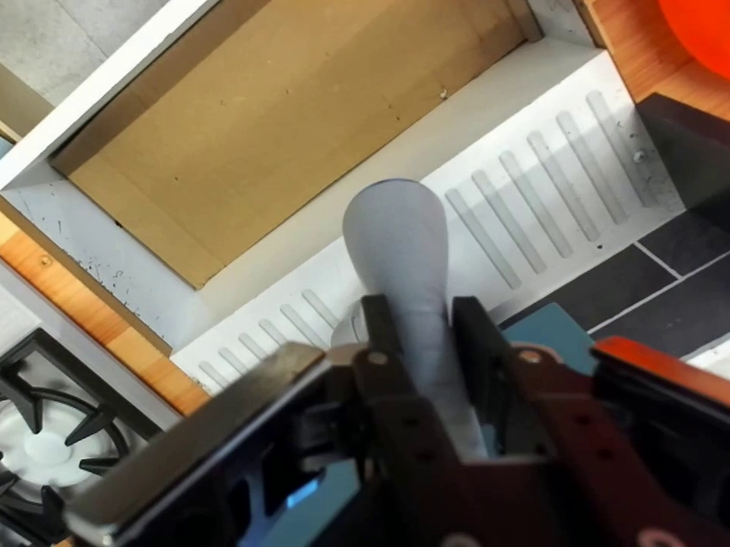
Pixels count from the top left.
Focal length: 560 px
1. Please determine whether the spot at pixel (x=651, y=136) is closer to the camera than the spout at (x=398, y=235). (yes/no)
No.
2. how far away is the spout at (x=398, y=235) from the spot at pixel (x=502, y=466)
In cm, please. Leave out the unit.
10
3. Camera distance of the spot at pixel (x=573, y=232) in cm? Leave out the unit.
35
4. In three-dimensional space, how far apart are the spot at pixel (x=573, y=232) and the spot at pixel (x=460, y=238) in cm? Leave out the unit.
7
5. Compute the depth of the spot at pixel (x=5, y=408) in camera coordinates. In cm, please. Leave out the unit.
36
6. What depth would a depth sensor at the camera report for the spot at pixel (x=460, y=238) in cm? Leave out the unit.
35
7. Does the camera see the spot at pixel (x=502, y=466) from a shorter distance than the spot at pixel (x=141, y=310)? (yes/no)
Yes.
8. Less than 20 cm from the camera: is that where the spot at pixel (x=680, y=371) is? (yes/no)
Yes.
